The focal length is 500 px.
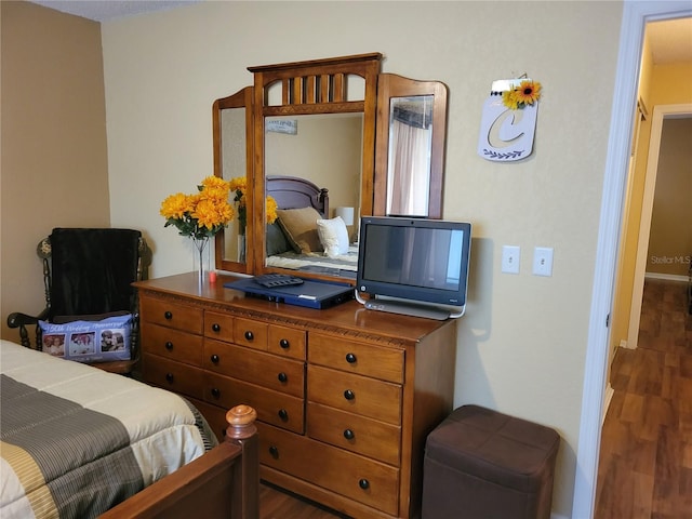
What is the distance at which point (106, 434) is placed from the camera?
1.33m

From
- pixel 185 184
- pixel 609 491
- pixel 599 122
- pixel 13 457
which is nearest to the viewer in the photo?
pixel 13 457

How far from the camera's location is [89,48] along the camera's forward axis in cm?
320

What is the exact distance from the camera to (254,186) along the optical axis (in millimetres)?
2697

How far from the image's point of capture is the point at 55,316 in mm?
2979

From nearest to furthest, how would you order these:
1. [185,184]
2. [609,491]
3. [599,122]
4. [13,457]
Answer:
1. [13,457]
2. [599,122]
3. [609,491]
4. [185,184]

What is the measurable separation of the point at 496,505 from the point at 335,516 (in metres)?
0.74

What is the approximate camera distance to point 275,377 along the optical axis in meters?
2.20

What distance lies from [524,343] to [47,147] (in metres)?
2.93

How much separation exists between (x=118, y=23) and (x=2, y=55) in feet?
2.31

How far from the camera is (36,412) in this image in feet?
4.64

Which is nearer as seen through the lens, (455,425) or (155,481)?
(155,481)

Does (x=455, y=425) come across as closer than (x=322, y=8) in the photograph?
Yes

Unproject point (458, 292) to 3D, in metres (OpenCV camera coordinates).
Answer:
(0.46, 0.14, 2.05)

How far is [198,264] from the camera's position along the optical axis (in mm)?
3084

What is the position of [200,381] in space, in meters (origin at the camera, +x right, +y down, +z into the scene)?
(-0.72, 0.60, 2.46)

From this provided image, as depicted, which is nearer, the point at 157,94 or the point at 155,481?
the point at 155,481

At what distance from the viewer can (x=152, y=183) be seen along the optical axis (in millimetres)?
3197

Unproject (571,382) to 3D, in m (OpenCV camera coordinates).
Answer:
(0.91, 0.50, 2.03)

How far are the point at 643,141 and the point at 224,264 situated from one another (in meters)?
3.58

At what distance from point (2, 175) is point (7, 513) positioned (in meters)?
2.40

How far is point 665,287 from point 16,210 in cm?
772

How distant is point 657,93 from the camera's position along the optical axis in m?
4.03
